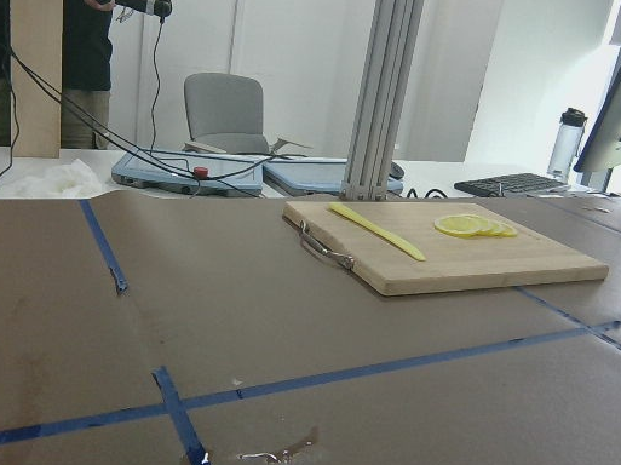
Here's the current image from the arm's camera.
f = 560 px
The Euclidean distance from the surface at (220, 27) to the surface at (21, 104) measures 63.2 inches.
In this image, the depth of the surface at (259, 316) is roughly 18.5 inches.
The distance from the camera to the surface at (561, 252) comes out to 27.8 inches.
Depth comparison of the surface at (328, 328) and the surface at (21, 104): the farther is the surface at (21, 104).
